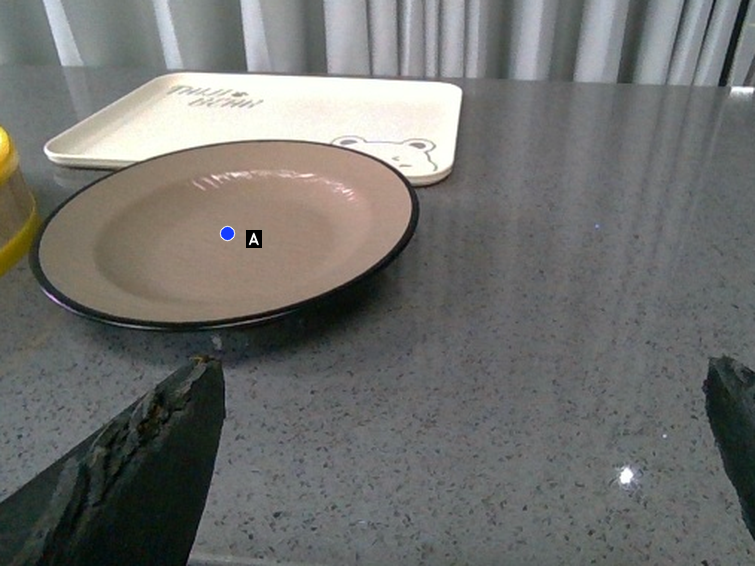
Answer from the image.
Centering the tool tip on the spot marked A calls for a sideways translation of 12.6 centimeters to the left.
